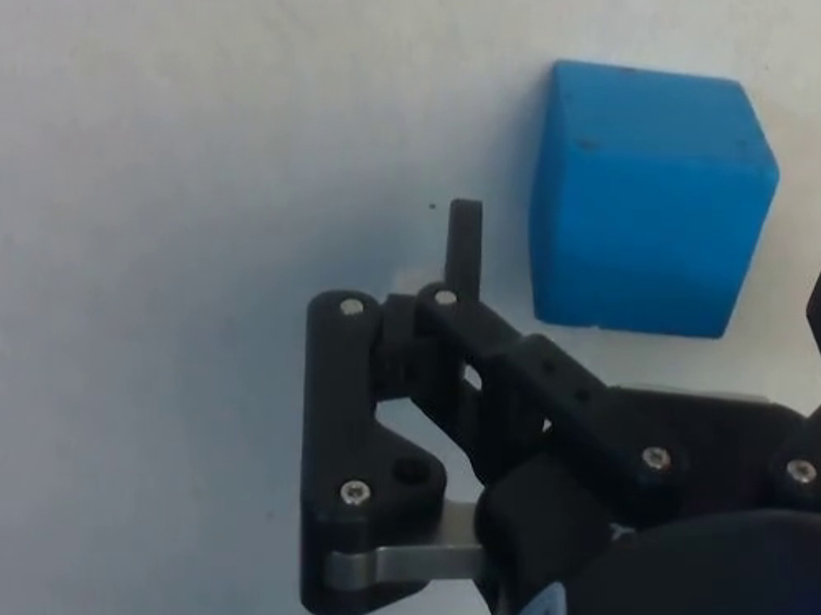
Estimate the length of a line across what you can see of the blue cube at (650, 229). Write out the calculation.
True size ≈ 6.8 cm
Opposite edges: (638, 331), (669, 72)
Size in pixels = sqrt((669 - 638)^2 + (331 - 72)^2) = 261 px
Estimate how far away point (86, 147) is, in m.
0.273
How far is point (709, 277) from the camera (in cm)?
24.7
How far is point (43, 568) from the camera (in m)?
0.377
